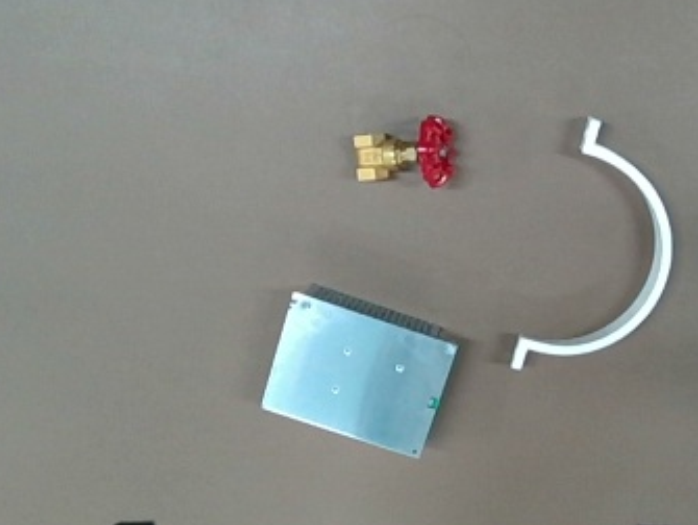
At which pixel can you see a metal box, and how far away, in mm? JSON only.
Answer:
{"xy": [361, 380], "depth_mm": 619}

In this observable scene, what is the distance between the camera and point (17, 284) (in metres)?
0.693

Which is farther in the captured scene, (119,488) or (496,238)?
(119,488)

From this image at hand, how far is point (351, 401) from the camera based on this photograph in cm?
62.5

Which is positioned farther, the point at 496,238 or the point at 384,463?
the point at 384,463

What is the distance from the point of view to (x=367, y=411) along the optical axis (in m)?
0.624

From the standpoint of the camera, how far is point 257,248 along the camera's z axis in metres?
0.652

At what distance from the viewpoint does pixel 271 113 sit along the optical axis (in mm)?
629

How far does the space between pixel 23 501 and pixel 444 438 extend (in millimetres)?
371

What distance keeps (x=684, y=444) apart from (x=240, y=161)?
42.0 centimetres

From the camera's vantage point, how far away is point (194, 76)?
24.93 inches

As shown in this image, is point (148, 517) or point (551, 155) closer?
point (551, 155)

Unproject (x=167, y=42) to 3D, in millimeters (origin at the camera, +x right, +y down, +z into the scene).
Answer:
(-135, -167, 631)

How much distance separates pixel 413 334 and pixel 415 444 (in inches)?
3.51

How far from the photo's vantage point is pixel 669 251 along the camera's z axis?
577 mm

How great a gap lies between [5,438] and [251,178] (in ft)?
1.036

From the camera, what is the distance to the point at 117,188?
26.06 inches

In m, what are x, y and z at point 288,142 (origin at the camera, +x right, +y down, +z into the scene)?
(-0.045, -0.092, 0.631)
